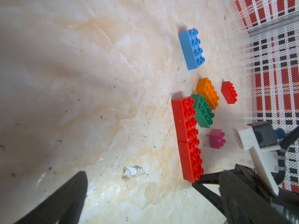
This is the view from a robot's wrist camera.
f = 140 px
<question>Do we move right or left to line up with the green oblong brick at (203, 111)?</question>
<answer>Easy: right.</answer>
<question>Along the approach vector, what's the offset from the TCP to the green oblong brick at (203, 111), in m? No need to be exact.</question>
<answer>0.15 m in the pointing direction.</answer>
